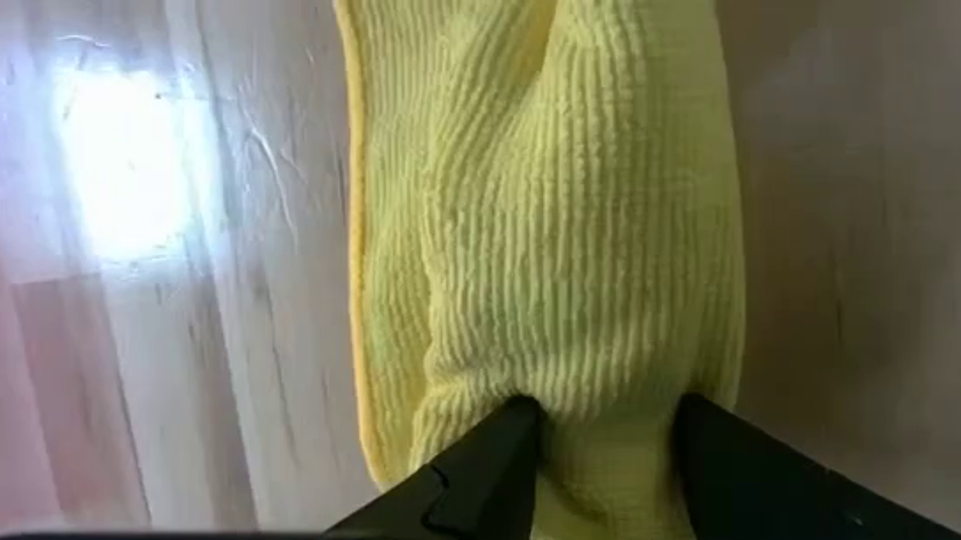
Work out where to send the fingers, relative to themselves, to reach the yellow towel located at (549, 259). Left: 0.013 metres, then up: 0.034 metres, then back: 0.009 metres
